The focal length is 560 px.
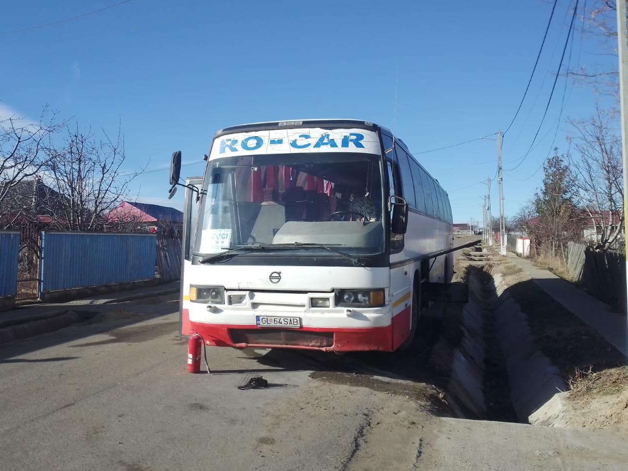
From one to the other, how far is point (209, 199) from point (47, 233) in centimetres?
845

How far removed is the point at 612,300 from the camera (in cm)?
1458

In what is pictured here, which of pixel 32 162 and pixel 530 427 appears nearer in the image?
pixel 530 427

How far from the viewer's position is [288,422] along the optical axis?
5.28 m

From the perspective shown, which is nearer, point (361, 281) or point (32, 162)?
point (361, 281)

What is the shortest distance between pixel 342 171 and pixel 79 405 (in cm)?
393

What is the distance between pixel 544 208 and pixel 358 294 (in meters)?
34.5

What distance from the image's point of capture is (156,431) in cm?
492

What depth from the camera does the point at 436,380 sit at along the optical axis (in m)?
7.65

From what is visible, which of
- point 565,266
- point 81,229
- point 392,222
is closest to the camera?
point 392,222

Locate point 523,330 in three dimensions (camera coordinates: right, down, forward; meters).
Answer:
(5.02, 2.29, 13.50)

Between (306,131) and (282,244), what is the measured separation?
160cm

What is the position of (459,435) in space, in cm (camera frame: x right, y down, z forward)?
(134, 184, 516)

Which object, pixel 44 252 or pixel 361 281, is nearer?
pixel 361 281

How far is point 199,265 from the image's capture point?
6.72 metres

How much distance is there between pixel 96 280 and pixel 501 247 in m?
34.3

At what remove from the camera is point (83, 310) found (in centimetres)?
1256

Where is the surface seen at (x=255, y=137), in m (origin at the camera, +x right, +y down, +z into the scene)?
(-0.77, -1.28, 7.25)

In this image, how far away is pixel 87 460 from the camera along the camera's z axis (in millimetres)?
4262

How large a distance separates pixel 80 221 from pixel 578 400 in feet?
52.6

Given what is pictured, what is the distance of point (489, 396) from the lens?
32.9ft

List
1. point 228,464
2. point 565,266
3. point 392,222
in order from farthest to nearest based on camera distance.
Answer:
point 565,266
point 392,222
point 228,464

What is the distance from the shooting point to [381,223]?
658cm
